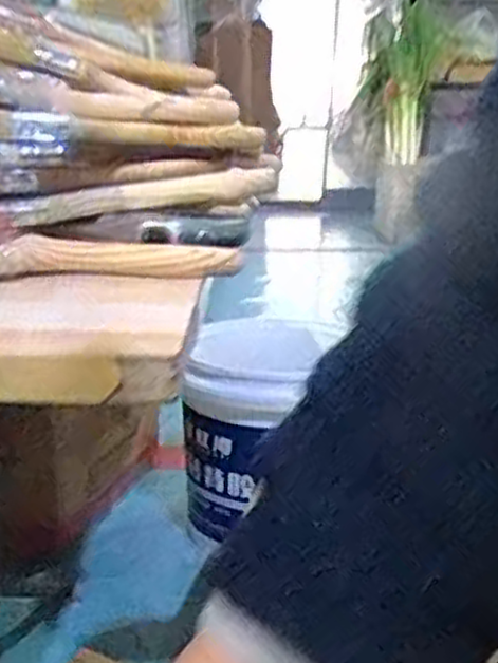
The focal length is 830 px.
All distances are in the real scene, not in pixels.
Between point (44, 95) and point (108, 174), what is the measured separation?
0.06 m

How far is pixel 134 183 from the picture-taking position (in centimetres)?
49.7

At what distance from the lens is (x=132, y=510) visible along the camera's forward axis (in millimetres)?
1115

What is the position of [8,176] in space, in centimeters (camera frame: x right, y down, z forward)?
(-13.2, -8.4, 46.0)

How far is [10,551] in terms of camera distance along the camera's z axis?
0.97 meters

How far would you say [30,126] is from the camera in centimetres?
45.0

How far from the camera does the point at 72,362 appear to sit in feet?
0.93

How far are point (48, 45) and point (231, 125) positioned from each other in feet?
0.42

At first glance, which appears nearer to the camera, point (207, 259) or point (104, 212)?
point (207, 259)

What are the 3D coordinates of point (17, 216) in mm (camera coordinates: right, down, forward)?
(-125, -61, 449)

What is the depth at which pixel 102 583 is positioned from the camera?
3.229 ft

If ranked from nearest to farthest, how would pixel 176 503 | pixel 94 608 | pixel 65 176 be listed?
pixel 65 176
pixel 94 608
pixel 176 503

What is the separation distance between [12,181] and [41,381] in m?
0.21

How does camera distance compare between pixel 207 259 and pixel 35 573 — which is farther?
pixel 35 573

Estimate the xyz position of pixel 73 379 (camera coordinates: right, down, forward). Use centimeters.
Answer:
(-6.1, 1.7, 28.5)

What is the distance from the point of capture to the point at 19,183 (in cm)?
46.6

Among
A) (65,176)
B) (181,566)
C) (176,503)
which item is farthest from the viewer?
(176,503)

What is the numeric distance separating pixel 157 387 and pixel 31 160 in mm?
205

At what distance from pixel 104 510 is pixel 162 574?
0.13 metres

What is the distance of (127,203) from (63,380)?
0.717ft

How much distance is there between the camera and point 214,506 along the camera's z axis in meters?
1.00

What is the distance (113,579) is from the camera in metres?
0.99

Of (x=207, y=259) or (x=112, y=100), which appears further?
(x=112, y=100)
